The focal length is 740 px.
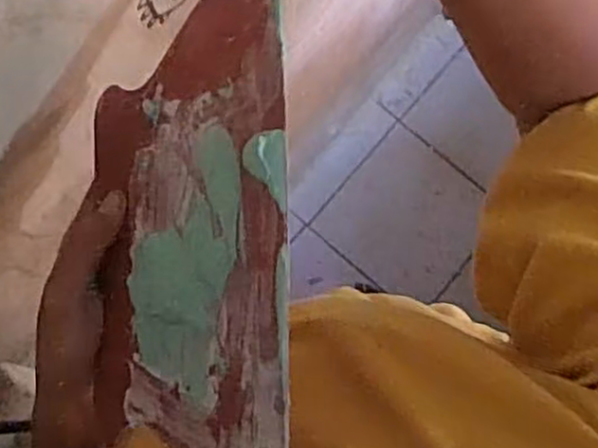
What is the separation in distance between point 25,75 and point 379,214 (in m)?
1.302

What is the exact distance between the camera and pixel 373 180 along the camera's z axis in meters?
1.594

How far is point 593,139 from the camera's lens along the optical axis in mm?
338

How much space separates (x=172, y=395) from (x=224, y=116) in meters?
0.119

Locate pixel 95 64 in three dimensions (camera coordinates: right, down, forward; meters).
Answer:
(-0.108, -0.084, 0.389)

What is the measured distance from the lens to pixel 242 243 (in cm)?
28.9

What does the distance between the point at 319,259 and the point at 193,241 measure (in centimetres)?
125.0

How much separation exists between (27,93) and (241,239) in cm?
13.7

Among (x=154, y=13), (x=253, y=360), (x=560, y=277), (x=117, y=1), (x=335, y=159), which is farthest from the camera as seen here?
(x=335, y=159)

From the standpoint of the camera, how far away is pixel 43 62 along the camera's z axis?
1.118ft

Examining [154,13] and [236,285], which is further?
[154,13]

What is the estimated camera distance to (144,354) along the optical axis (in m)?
0.327

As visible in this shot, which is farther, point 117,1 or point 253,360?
point 117,1

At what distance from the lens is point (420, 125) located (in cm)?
159.5

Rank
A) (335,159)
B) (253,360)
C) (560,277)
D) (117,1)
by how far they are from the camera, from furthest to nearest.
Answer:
1. (335,159)
2. (117,1)
3. (560,277)
4. (253,360)

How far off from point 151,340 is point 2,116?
126 mm

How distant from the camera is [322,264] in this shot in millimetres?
1560

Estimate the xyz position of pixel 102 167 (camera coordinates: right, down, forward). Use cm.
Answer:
(-10.2, -3.0, 38.5)

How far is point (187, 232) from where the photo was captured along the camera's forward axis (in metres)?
0.318

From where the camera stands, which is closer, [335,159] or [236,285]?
[236,285]

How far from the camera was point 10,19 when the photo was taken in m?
0.293

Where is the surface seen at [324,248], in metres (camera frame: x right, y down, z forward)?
(0.054, 0.052, 1.563)

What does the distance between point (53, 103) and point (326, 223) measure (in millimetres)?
1197
